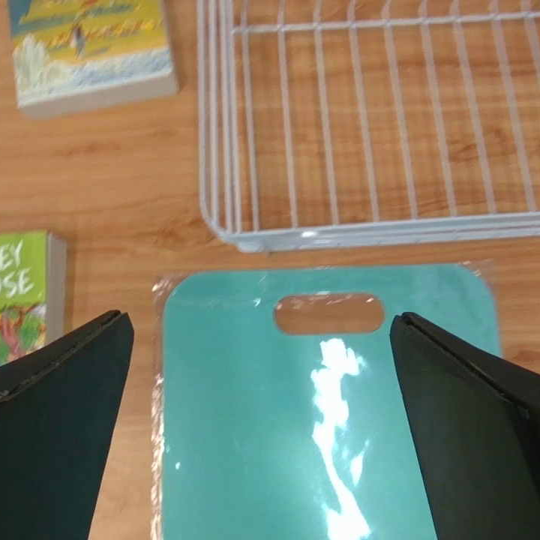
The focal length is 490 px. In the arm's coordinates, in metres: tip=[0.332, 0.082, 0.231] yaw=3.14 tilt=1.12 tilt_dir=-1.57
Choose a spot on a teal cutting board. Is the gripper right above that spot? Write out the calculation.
Teal cutting board: at (326, 428)
Spot straight below the gripper: (262, 359)
Error right in the image ≈ 0.045 m
Error up in the image ≈ -0.050 m
Image right, in the arm's axes = (cos(yaw), sin(yaw)) = (cos(3.14), sin(3.14)) = (-1.000, 0.002)
Image up, in the arm's axes = (-sin(yaw), cos(yaw)) = (-0.002, -1.000)
Move = error right · image right + error up · image up = 0.045 · (-1.000, 0.002) + (-0.050) · (-0.002, -1.000) = (-0.045, 0.050) m
Goal = tip + move = (0.332, 0.082) + (-0.045, 0.050) = (0.287, 0.132) m
Distance to move = √((-0.045)² + 0.050²) = 0.067 m
Lined up (within 0.02 m)? 0.067 ≥ 0.02, so no
